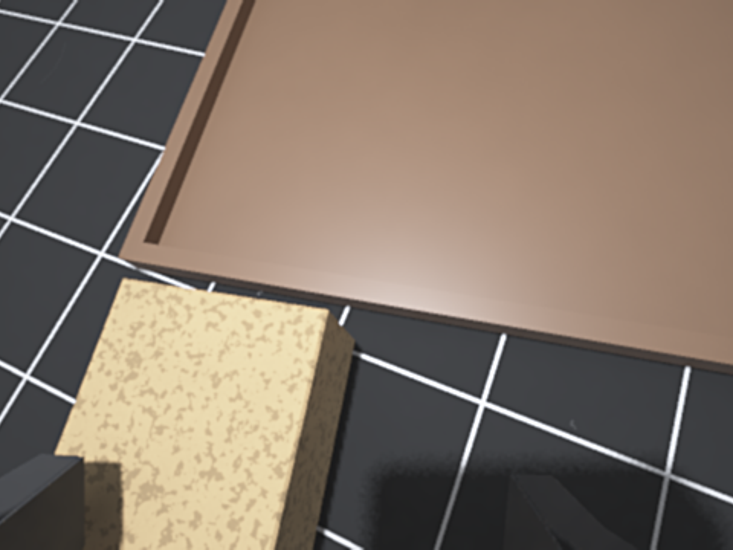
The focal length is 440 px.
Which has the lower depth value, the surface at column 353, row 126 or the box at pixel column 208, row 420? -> The box at pixel column 208, row 420 is the nearer one.
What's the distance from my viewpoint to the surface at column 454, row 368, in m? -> About 0.15 m from the camera.
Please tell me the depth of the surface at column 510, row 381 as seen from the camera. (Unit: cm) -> 14 cm from the camera.
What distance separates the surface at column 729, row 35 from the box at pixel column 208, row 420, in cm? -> It comes to 23 cm.
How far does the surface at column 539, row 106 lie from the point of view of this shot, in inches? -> It's 7 in away.
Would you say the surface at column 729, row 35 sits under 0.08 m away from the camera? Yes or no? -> no
